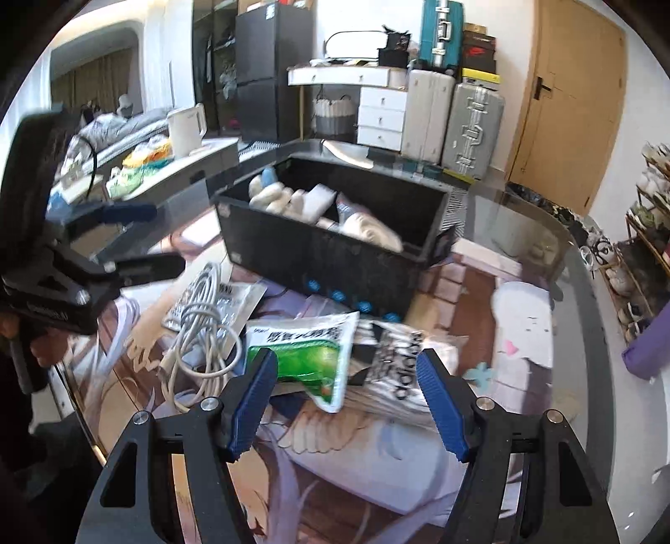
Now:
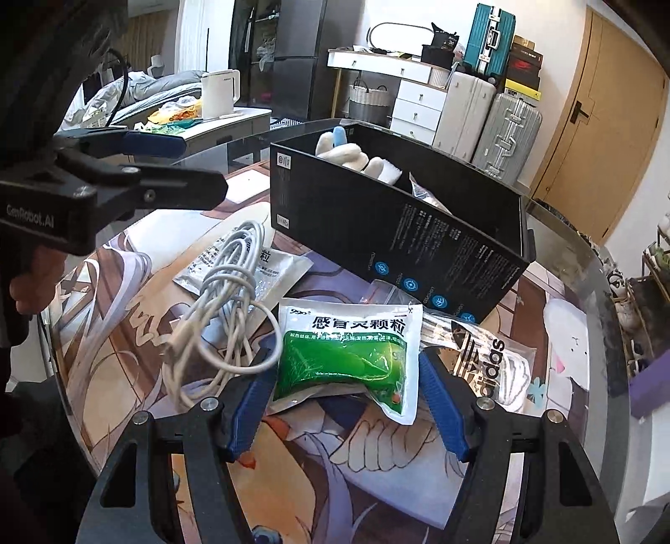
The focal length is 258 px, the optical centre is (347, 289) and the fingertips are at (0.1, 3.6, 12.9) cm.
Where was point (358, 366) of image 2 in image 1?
[298, 368]
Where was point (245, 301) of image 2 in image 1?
[214, 327]
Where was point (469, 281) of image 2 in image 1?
[382, 287]
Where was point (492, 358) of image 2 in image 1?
[410, 350]
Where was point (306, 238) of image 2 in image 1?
[257, 268]
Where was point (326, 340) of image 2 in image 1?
[277, 350]
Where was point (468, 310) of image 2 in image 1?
[391, 310]
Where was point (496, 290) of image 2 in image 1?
[405, 290]
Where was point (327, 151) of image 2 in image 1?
[257, 194]
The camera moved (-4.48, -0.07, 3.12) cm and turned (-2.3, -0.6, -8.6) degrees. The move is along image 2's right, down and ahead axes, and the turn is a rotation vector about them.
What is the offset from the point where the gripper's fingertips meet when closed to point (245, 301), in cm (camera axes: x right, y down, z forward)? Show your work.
Same point in image 1: (214, 327)
Lens distortion: too large to triangulate
Depth by eye ≈ 13.0 cm
Right of the camera ≈ -5.4 cm
Down from the camera ≈ 0.6 cm
Offset = (right, down, depth) - fingertips = (-5.4, 0.6, 13.0) - (0.1, 3.6, 12.9) = (-5.5, -3.0, 0.1) cm
Would the fingertips close on that exact spot? no
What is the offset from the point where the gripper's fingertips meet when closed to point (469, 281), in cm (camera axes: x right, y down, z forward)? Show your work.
Same point in image 1: (382, 287)
Lens distortion: too large to triangulate
Depth by eye ≈ 13.2 cm
Right of the camera ≈ 6.8 cm
Down from the camera ≈ -0.4 cm
Offset = (right, down, depth) - fingertips = (6.8, -0.4, 13.2) - (0.1, 3.6, 12.9) = (6.7, -4.0, 0.3) cm
Would the fingertips close on that exact spot? no
